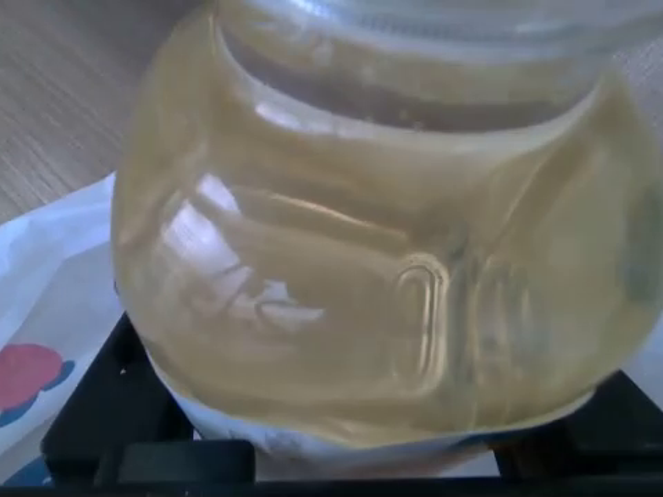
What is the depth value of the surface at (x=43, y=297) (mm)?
Its depth is about 160 mm.
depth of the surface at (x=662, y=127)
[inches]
11.3 in from the camera.
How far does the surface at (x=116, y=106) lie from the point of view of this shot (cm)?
Roughly 25.0 cm from the viewpoint.
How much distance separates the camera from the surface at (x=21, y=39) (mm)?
It's roughly 263 mm from the lens.
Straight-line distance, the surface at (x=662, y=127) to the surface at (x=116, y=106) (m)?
Best guess: 0.325 m.
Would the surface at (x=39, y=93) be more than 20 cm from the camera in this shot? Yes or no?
Yes
